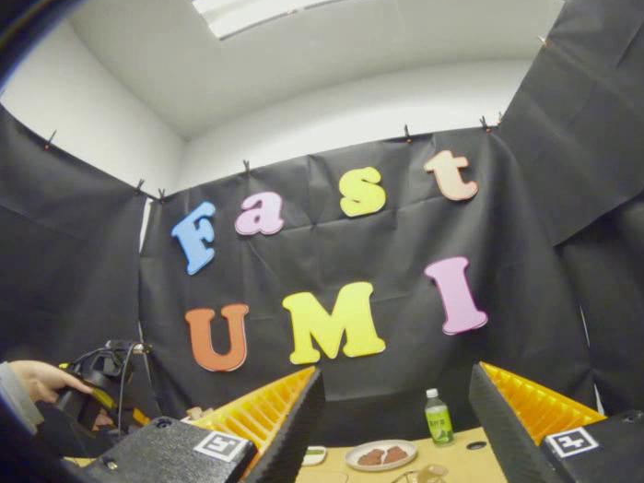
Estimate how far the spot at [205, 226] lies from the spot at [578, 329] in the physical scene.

1700 millimeters

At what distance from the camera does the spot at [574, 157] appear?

669 millimeters

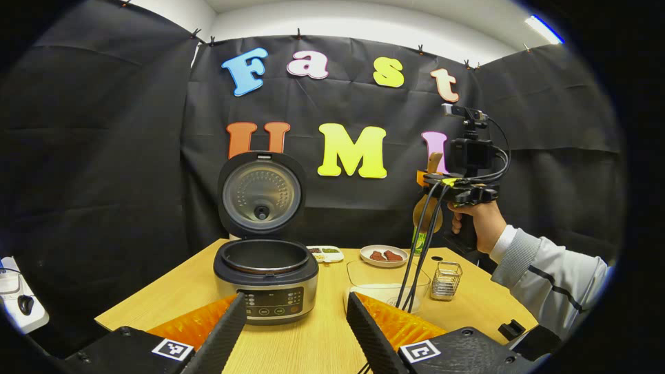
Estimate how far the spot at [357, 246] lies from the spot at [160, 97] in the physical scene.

1271 millimeters

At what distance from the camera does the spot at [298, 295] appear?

363 millimeters

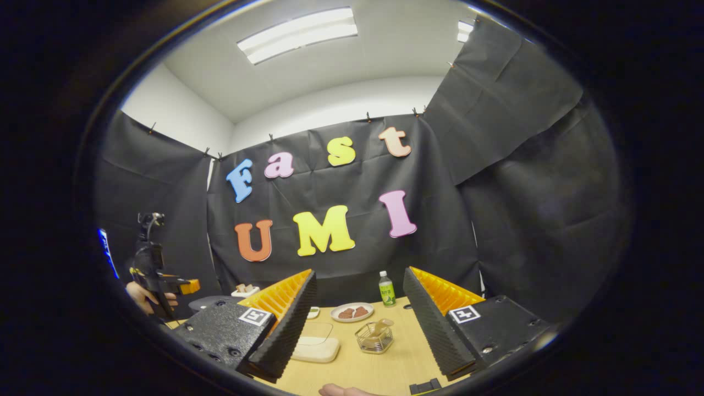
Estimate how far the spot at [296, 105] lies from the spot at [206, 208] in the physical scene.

1907 millimeters

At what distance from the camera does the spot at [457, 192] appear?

963 millimeters

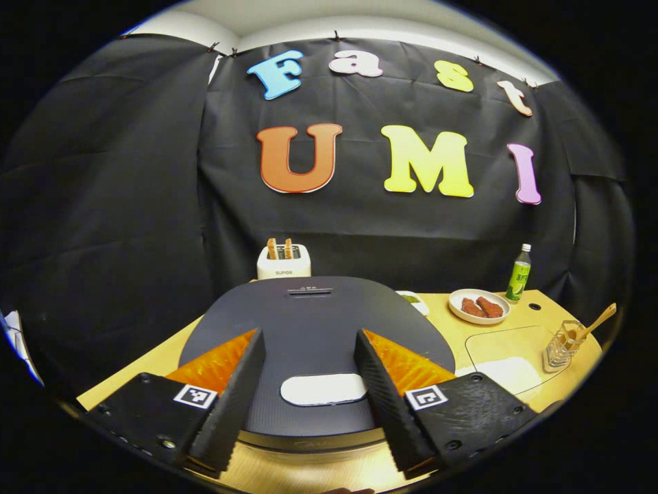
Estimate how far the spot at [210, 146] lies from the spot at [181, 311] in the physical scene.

723 millimeters

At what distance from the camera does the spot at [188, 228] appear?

672 millimeters

